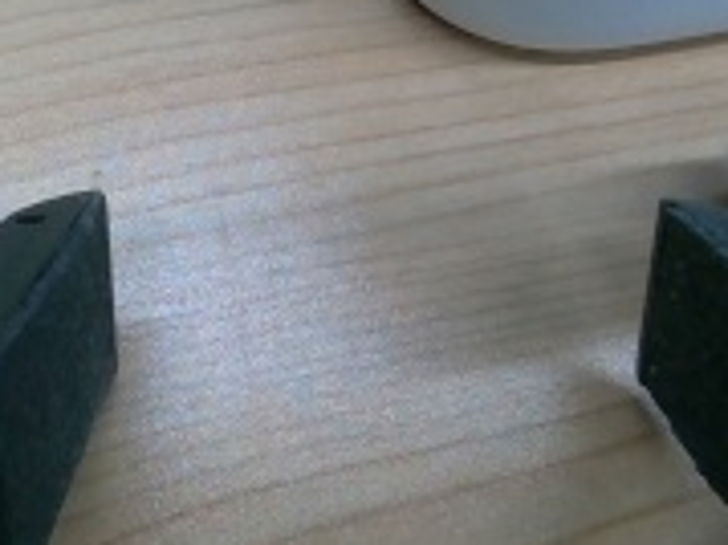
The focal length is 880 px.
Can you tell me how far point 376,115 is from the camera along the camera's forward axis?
12.7 centimetres

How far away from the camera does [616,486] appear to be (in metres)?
0.107

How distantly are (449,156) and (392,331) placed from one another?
29mm

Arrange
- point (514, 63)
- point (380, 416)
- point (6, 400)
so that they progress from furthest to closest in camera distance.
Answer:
point (514, 63), point (380, 416), point (6, 400)

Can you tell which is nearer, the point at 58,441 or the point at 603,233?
the point at 58,441

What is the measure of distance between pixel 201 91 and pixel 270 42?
0.045ft

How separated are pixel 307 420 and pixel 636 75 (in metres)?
0.074

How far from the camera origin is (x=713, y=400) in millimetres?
84

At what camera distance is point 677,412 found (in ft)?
0.317

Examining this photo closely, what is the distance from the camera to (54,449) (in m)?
0.074

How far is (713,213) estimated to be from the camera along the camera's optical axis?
0.088 metres

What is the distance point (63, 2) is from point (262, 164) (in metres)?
0.043

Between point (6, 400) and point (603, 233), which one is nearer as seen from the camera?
point (6, 400)

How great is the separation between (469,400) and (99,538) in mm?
46

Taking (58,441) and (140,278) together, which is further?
(140,278)

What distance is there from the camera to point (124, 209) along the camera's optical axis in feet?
0.382

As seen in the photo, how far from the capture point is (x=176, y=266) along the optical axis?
0.372 ft

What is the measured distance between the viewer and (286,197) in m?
0.120

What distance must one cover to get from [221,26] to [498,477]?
0.252 feet

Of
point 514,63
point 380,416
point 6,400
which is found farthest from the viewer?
point 514,63

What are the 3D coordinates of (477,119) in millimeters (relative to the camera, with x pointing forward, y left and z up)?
(129, -16, 23)

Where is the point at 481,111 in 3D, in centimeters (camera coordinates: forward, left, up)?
(13.0, -1.7, 2.4)

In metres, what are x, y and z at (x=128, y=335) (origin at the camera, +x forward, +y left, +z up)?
(0.109, 0.030, -0.008)
